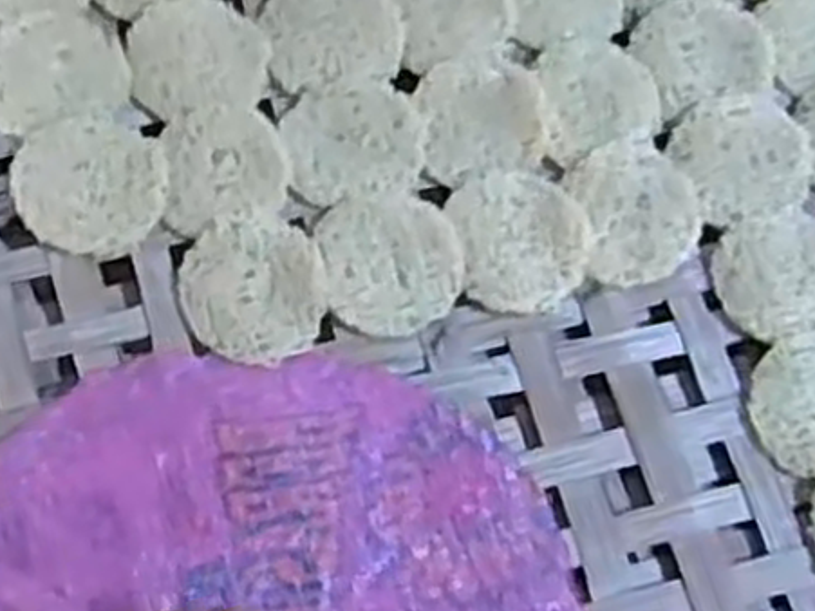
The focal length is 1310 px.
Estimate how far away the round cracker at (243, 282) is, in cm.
69.2
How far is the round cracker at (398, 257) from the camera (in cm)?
70.2
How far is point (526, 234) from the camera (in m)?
0.703
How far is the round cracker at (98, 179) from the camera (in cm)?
70.9
